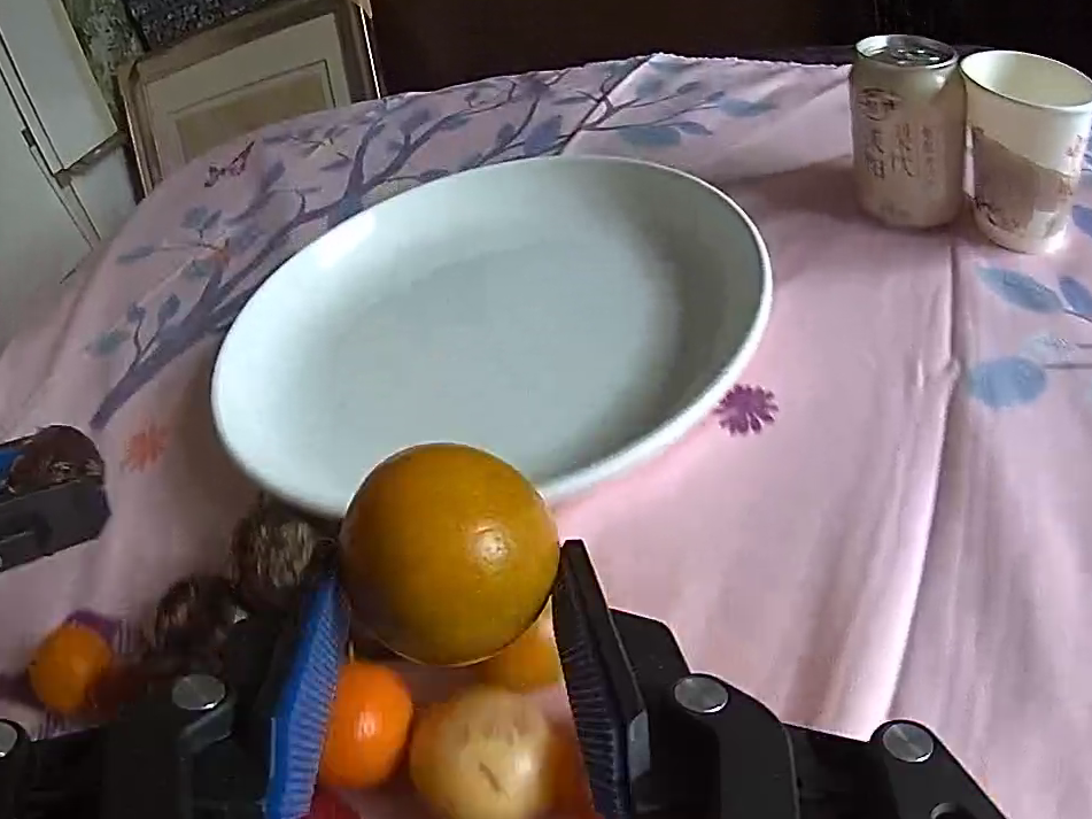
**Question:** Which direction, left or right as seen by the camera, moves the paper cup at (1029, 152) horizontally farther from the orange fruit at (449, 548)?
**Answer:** right

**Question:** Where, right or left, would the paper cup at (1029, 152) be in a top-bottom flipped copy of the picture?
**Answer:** right

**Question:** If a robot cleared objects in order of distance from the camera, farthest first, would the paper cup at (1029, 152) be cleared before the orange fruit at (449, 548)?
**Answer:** yes

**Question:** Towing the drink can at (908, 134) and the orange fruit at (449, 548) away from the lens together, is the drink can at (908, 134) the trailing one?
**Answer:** no

